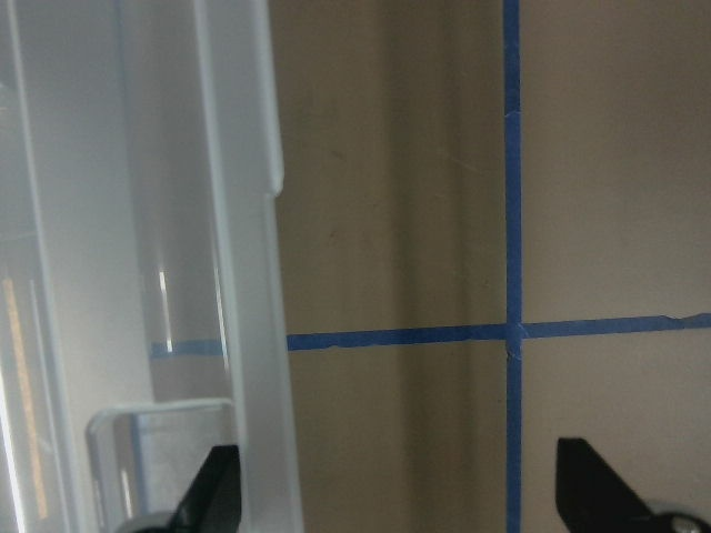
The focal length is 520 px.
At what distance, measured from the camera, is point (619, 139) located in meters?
0.319

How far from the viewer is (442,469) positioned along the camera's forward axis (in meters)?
0.338

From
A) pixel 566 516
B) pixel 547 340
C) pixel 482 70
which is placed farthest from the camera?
pixel 547 340

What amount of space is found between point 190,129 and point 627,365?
31.2 centimetres

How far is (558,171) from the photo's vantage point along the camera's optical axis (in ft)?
1.046

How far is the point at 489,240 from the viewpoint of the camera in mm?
321

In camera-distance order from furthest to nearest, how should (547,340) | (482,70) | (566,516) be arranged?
(547,340) > (482,70) > (566,516)

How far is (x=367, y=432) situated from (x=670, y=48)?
11.97 inches

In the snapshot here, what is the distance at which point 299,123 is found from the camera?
11.99 inches

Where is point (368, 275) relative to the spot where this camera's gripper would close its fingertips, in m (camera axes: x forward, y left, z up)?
(0.158, 0.005, 0.053)

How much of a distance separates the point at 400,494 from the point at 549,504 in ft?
0.334

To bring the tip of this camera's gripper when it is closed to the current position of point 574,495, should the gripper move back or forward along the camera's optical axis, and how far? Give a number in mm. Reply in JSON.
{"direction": "back", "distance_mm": 27}

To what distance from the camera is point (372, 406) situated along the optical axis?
33.0 centimetres

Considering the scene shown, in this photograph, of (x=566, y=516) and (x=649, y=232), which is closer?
(x=566, y=516)

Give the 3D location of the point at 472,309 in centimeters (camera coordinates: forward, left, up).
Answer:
(32.6, -7.3, -2.6)

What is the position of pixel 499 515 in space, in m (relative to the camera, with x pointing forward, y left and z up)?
(0.345, -0.095, -0.166)

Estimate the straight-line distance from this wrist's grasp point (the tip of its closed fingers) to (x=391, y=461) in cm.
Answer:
18.8

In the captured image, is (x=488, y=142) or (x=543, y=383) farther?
(x=543, y=383)

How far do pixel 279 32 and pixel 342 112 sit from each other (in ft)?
0.188

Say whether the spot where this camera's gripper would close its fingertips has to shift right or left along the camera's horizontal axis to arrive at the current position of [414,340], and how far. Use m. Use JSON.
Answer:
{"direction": "right", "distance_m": 0.024}

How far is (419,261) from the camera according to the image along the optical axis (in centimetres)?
32.0

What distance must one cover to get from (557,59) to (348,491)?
30.0cm

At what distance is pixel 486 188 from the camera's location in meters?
0.317

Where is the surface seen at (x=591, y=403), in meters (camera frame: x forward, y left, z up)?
(0.339, -0.155, -0.089)

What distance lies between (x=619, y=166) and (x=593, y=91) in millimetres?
49

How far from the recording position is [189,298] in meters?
0.309

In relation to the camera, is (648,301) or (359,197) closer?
(359,197)
